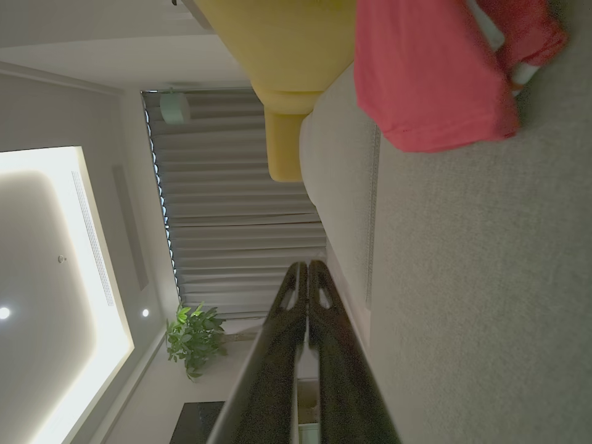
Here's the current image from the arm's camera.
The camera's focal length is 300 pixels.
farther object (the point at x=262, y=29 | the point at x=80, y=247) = The point at x=80, y=247
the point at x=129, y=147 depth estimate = 357 cm
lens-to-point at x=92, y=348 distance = 267 cm
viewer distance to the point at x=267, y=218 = 388 cm
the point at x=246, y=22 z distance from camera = 56 cm
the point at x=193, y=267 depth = 405 cm
